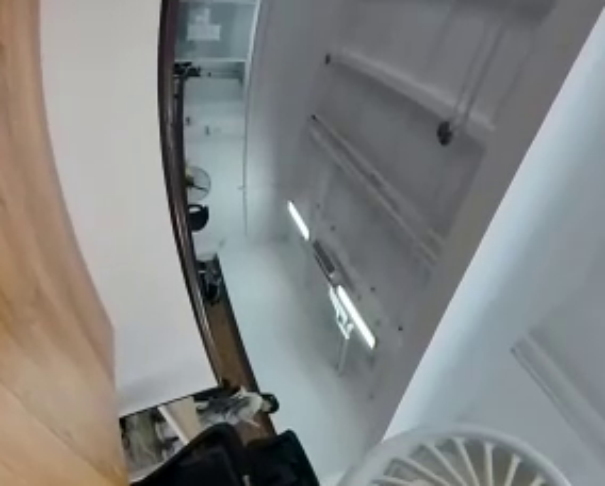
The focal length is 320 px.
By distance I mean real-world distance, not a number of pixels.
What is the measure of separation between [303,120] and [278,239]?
93.67 inches

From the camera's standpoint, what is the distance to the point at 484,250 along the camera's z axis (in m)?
1.434

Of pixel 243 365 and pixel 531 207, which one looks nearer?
pixel 531 207

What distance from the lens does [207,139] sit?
20.888 feet

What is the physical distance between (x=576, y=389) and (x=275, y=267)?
5.740m

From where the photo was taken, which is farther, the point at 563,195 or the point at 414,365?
the point at 414,365

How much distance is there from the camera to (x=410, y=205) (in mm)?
4119

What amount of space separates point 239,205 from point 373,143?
3322 mm

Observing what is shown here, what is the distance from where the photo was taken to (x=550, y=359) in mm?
2274

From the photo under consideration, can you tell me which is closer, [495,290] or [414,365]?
[495,290]

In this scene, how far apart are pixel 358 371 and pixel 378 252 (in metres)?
2.019

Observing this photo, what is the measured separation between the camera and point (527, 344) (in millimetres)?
2438

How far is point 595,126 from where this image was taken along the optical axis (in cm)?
111.2

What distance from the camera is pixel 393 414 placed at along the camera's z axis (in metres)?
2.469

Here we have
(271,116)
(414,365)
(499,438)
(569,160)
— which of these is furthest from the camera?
(271,116)

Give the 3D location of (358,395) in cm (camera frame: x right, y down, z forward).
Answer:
(77.2, 239.6, 476.6)

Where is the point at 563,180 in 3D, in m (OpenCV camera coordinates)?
(1.229, -0.409, 1.291)

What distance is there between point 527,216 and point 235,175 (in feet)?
19.848

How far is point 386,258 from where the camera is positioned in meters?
4.704

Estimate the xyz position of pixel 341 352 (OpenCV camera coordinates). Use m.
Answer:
(0.593, 1.842, 5.362)

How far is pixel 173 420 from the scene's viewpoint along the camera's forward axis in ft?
4.955

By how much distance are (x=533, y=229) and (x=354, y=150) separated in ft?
13.655

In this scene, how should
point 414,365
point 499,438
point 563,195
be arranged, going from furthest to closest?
1. point 414,365
2. point 563,195
3. point 499,438
